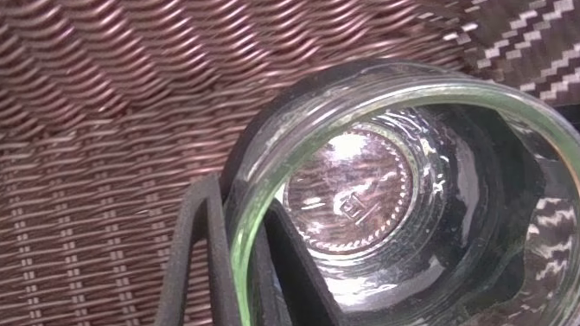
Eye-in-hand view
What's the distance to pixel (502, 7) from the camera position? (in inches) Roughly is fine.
9
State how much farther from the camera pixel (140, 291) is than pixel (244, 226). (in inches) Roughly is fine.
3
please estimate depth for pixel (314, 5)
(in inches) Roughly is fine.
9
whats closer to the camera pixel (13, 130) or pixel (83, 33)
pixel (83, 33)
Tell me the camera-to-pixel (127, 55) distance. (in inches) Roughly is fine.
8
